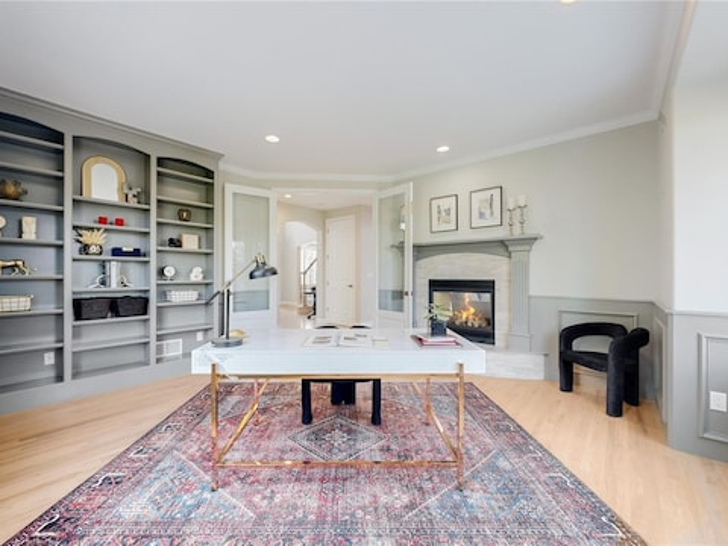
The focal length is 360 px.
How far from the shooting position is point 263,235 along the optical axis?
493cm

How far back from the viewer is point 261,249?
16.2 feet

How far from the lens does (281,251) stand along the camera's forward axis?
10800 millimetres

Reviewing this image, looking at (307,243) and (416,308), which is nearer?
(416,308)

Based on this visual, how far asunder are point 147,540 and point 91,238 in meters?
2.93

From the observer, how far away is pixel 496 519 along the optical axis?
66.1 inches

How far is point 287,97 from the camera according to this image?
2906mm

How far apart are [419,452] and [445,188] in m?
3.42

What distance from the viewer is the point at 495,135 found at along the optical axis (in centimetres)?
380

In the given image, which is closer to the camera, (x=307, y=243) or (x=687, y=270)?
(x=687, y=270)

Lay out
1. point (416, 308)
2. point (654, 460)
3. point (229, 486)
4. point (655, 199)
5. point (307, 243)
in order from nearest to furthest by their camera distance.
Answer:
1. point (229, 486)
2. point (654, 460)
3. point (655, 199)
4. point (416, 308)
5. point (307, 243)

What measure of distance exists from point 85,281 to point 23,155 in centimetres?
121

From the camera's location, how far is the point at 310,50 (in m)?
2.28

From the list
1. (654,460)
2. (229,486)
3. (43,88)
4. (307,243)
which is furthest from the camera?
(307,243)

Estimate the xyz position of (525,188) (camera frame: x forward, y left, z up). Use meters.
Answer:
(4.11, -1.81, 0.95)

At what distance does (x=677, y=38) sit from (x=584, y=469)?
8.42 feet

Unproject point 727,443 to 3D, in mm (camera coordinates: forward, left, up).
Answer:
(2247, -2187, -1031)

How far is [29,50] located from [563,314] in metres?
4.93

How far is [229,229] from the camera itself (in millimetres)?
4451

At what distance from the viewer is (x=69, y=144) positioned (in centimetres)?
311

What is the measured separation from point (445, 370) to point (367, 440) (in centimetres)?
88

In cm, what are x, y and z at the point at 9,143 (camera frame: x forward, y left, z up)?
(299, 306, 112)

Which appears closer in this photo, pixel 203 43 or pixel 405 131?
pixel 203 43
